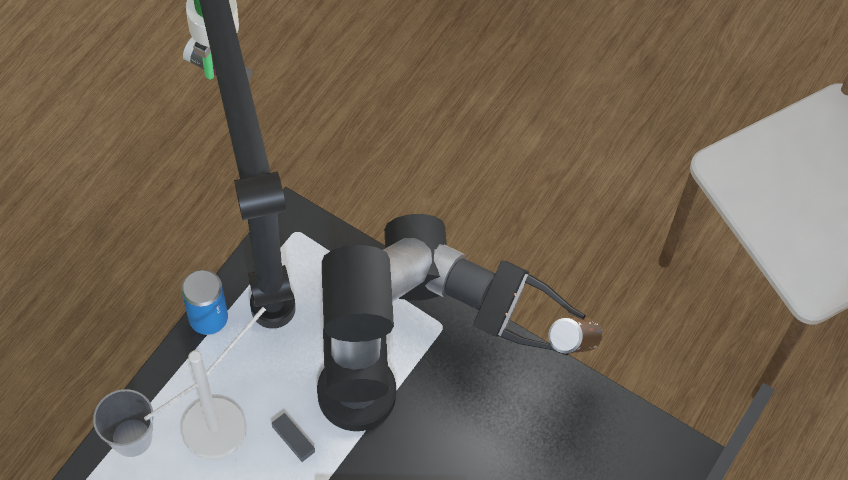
Euclidean distance the cup located at [124, 422] to the block located at [293, 437]: 28cm.
camera depth of the block located at [293, 437]: 254cm.
depth to the cup located at [124, 422]: 242cm.
camera-to-can located at [575, 335] distance: 236cm.
more distant: the surface at [259, 363] or the surface at [103, 165]: The surface at [103, 165].
estimated depth of the surface at [295, 447]: 253cm.
Distance (the can located at [575, 335], the surface at [431, 261]): 27cm.
the surface at [272, 290] z distance from camera: 254cm.
